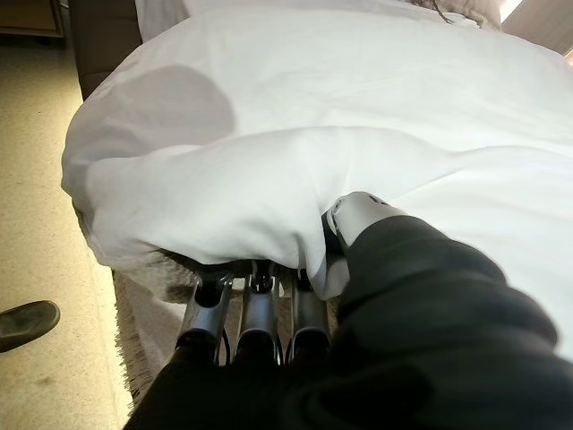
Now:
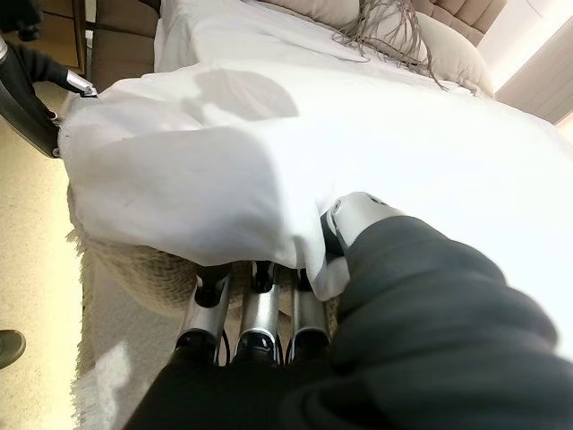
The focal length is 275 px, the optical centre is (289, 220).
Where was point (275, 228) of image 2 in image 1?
moved
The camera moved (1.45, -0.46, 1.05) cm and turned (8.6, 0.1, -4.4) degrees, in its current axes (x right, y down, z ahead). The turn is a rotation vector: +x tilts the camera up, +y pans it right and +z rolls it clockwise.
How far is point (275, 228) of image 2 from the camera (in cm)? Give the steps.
Same point in image 1: it moved, so can't triangulate
Depth ≈ 8.6 cm
